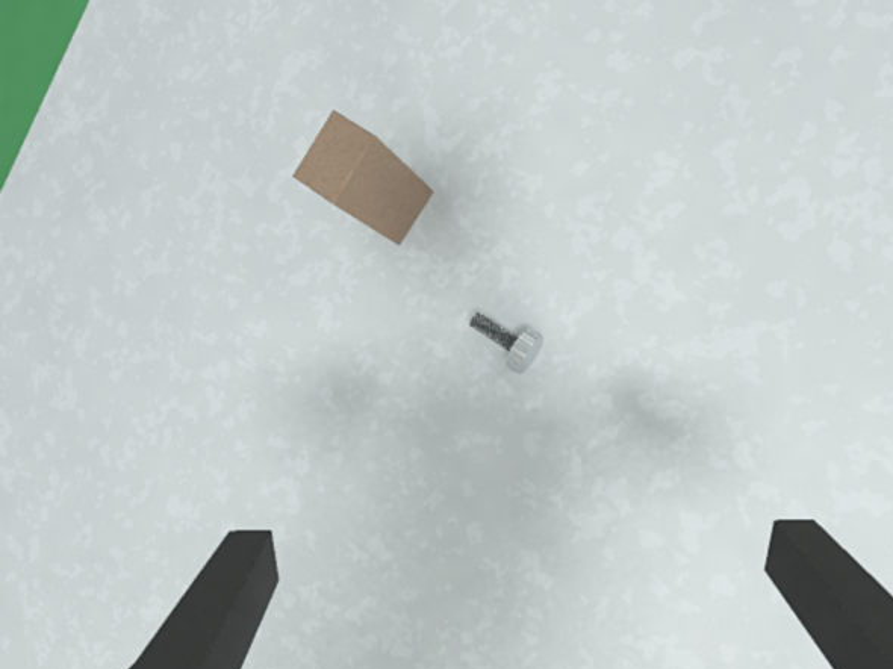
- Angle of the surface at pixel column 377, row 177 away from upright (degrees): 0 deg
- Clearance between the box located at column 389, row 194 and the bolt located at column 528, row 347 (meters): 0.055 m
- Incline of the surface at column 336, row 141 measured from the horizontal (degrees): 0 deg
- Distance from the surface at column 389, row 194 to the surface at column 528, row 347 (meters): 0.088 m
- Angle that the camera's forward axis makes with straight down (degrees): 22 deg
